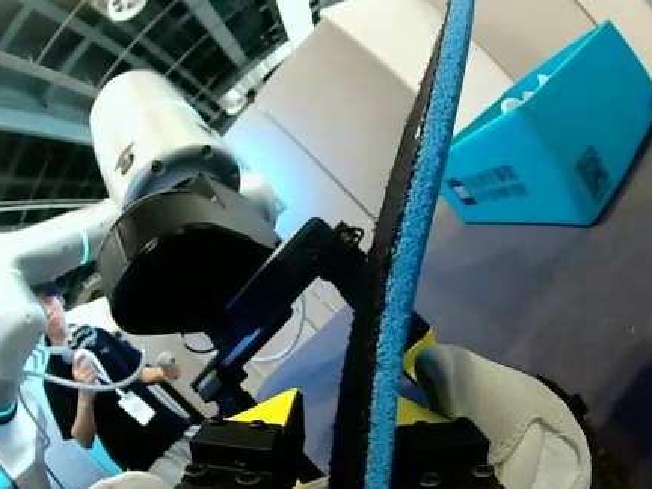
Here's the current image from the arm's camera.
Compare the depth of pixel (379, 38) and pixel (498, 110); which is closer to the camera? Pixel (498, 110)
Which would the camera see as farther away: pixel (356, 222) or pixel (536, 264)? Pixel (356, 222)
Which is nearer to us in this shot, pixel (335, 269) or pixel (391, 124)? Pixel (335, 269)
